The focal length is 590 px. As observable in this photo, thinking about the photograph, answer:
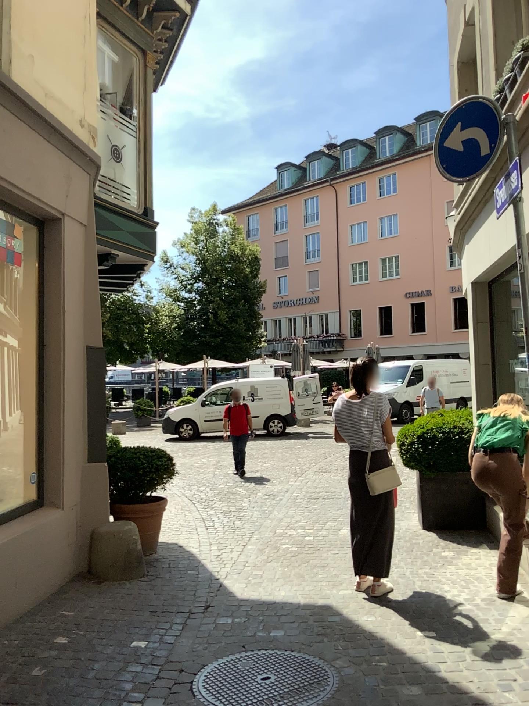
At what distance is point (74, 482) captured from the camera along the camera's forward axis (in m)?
4.65

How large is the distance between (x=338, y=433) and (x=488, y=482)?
42.5 inches

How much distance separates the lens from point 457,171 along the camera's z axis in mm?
4000

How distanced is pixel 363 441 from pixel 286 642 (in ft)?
4.87

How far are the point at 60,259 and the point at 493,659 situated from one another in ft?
12.9

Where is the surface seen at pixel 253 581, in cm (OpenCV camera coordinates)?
(-9, 175, 443)

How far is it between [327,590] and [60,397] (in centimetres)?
249

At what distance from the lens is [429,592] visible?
13.1 ft

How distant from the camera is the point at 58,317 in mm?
4594

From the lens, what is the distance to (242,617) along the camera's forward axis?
372cm

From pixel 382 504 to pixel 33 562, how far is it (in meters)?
2.47

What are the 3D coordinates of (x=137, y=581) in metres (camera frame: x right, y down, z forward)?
(-0.98, 1.77, 4.49)

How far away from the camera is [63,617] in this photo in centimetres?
383

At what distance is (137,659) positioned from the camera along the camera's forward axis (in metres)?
3.19

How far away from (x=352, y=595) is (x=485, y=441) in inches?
55.6

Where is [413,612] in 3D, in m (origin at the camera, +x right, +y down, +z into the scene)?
(0.93, 1.64, 3.69)

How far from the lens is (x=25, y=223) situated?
4.40m

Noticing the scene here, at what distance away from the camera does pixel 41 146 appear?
169 inches
